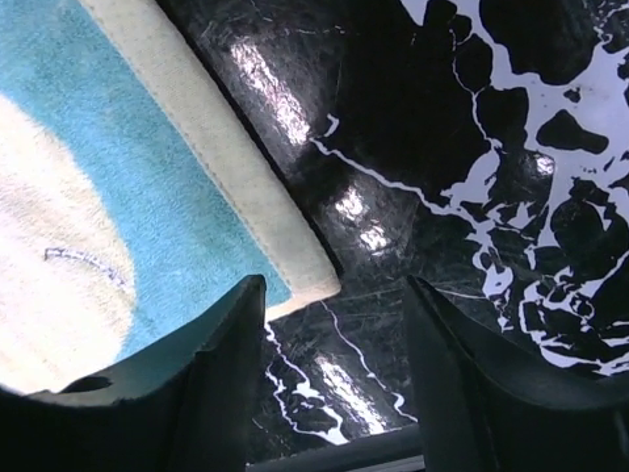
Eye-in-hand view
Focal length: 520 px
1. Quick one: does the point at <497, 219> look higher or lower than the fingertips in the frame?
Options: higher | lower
higher
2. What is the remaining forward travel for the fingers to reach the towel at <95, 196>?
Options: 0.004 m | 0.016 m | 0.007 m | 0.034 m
0.034 m
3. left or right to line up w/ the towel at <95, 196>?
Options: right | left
left
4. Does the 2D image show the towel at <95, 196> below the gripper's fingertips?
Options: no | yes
no
